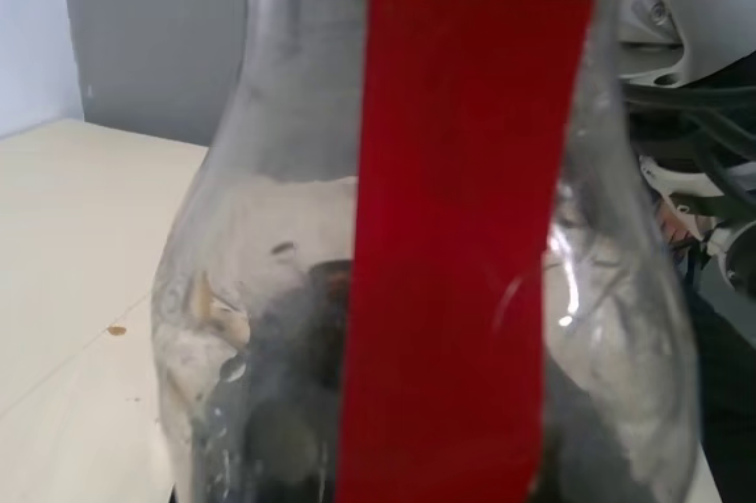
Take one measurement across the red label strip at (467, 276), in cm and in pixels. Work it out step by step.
Real size ≈ 3.1 cm
Opposite edges: (353, 269), (541, 282)
Size in pixels = √((541 − 353)² + (282 − 269)²) = 188 px
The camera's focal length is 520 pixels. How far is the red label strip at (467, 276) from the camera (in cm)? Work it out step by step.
Depth = focal length × real size ÷ size in pixels = 520 × 3.1 ÷ 188 = 8.6 cm
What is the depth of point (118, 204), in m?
0.548
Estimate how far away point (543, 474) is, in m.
0.068
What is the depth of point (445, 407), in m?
0.070
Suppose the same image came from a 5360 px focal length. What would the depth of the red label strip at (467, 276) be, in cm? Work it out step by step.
Depth = focal length × real size ÷ size in pixels = 5360 × 3.1 ÷ 188 = 88.4 cm
